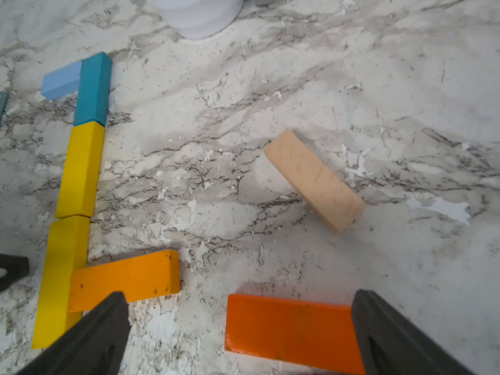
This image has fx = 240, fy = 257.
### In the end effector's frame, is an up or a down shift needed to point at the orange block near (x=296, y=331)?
For pointing at the orange block near (x=296, y=331), the required vertical shift in the tool frame is down.

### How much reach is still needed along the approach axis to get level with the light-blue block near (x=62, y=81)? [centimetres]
About 24 centimetres along the axis.

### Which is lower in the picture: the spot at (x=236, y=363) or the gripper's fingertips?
In the picture, the spot at (x=236, y=363) appears lower than the gripper's fingertips.

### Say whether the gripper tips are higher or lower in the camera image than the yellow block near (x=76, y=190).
The gripper tips are lower in the camera image.

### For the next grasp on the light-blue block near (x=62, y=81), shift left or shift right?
It's left for the light-blue block near (x=62, y=81).

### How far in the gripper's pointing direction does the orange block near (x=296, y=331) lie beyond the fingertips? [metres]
Approx. 0.02 metres.

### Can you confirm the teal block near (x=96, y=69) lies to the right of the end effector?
no

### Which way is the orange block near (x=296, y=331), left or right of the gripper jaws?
Right, as far as I can tell.

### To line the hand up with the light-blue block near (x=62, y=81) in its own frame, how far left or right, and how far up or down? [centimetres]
Shift 21 centimetres to the left and 5 centimetres up.

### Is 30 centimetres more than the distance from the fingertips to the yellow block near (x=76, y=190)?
yes

